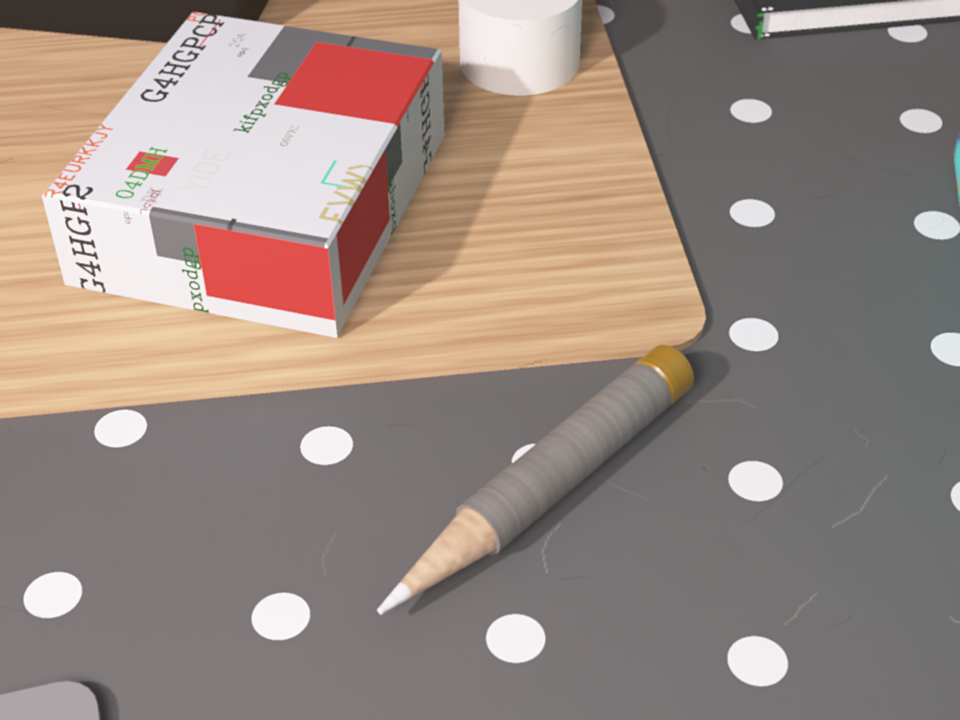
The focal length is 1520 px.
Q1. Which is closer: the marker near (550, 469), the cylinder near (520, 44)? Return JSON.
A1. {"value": "marker"}

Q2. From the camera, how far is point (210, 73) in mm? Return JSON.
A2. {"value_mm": 390}

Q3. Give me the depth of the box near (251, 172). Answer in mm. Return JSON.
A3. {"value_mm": 359}

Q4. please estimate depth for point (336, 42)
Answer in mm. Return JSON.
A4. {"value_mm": 400}

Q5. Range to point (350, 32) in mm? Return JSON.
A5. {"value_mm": 458}

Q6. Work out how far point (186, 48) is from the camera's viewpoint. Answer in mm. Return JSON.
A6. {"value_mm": 399}

